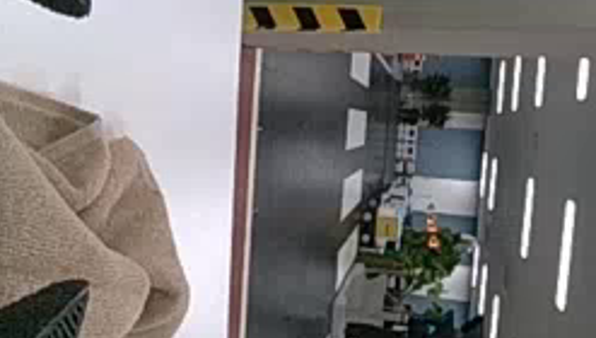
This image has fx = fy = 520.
direct distance the spot at pixel (565, 218)–the spot at pixel (589, 312) (metres): 1.30
Euclidean distance the spot at pixel (314, 170) to the spot at pixel (544, 211) (metres): 4.18
the spot at pixel (131, 47) depth from viewpoint (metres): 0.39
the spot at pixel (589, 312) depth value (metres): 5.19
camera proximity the spot at pixel (544, 211) vs the spot at pixel (565, 218): spot at pixel (565, 218)
the spot at pixel (266, 162) or the spot at pixel (314, 170) nearer camera: spot at pixel (266, 162)
measured distance the spot at pixel (131, 47) to the spot at pixel (266, 162) (metres): 3.13
viewer distance to the spot at pixel (312, 264) (metres): 5.30
